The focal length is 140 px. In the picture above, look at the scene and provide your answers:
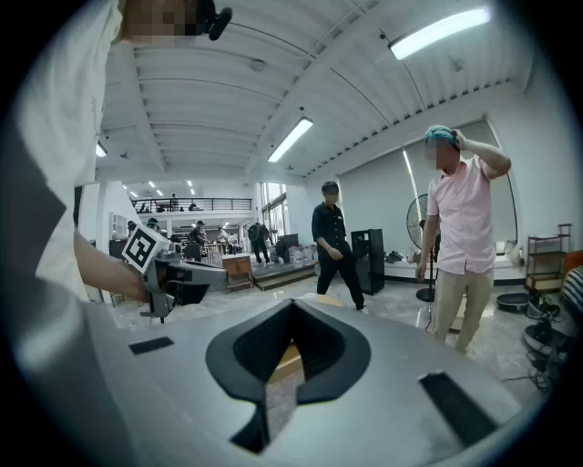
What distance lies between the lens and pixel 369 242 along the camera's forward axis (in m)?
2.059

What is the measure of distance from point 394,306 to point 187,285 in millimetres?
2375

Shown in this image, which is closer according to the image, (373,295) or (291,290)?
(373,295)

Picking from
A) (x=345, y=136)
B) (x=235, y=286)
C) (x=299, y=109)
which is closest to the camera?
(x=299, y=109)

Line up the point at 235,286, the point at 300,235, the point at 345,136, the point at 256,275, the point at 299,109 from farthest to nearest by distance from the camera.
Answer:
the point at 300,235, the point at 256,275, the point at 235,286, the point at 345,136, the point at 299,109

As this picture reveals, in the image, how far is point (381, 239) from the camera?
2.178 metres

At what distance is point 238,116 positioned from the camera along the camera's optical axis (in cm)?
175.6

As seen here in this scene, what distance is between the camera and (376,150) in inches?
97.15

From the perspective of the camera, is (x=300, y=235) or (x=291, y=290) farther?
(x=300, y=235)

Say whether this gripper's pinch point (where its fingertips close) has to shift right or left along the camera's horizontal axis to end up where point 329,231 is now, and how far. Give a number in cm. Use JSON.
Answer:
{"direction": "right", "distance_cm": 48.1}

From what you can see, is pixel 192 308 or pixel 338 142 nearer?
pixel 192 308

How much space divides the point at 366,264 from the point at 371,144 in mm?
2568

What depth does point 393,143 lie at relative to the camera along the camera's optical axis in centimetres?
213.7

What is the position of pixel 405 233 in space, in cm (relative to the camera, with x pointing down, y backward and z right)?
(16.9, -228.8, 237.5)

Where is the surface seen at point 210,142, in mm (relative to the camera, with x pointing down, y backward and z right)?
(-1655, -2246, -1574)

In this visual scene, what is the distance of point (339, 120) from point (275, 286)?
12.089ft

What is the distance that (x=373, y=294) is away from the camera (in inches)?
77.86

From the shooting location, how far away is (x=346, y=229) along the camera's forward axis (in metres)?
3.609

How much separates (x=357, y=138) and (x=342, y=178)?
126.4cm

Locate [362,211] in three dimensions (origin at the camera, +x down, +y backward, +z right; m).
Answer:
(-0.368, -3.183, 1.822)

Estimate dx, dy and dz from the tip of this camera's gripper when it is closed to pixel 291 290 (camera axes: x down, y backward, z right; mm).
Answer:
(1357, -2686, 34)

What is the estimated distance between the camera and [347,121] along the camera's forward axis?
6.701 ft

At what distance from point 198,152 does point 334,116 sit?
2871mm

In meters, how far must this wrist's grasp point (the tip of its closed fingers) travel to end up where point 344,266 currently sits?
1.687

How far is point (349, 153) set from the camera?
10.015 feet

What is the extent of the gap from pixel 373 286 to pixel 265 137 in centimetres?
330.0

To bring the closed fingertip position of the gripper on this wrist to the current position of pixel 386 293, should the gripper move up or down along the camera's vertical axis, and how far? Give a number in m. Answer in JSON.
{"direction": "down", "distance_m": 1.118}
